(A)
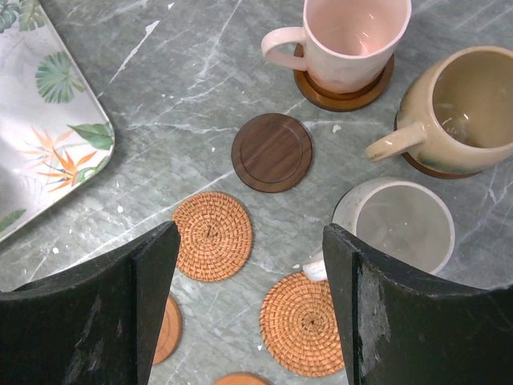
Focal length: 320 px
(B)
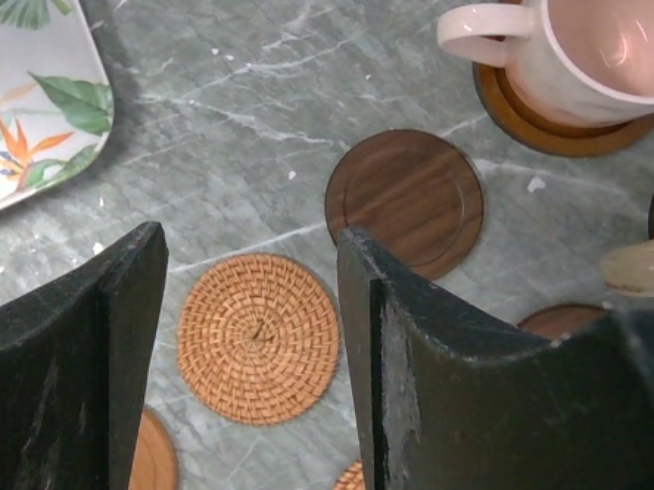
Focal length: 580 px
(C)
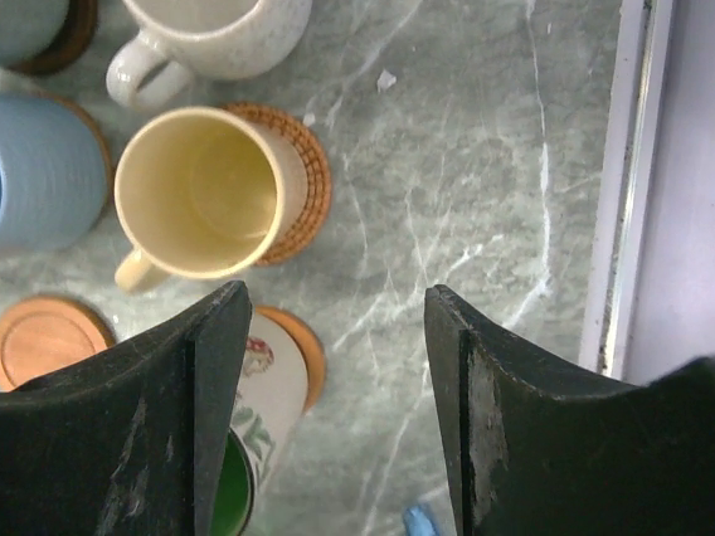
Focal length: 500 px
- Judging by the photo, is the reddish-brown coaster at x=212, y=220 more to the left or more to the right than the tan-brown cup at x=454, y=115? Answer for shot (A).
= left
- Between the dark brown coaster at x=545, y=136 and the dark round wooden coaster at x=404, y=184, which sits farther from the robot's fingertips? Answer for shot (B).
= dark brown coaster
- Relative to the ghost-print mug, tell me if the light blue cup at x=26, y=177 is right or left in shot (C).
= left
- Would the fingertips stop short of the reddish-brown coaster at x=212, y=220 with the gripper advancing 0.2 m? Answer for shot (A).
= no
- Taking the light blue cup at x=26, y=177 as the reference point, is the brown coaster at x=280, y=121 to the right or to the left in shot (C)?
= right
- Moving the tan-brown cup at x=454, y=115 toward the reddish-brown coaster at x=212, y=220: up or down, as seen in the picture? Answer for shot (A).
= down
